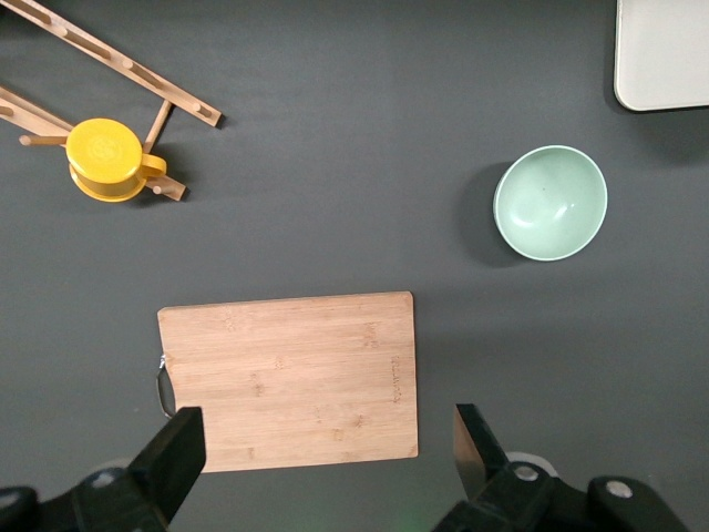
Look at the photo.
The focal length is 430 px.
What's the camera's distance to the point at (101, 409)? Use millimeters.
about 594 millimeters

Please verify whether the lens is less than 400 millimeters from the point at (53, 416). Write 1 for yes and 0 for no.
0

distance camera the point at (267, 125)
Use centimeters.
about 53.1 centimeters

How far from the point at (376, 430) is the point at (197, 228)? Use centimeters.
about 36.7 centimeters

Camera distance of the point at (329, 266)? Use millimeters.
about 567 millimeters

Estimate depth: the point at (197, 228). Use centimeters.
about 55.2 centimeters

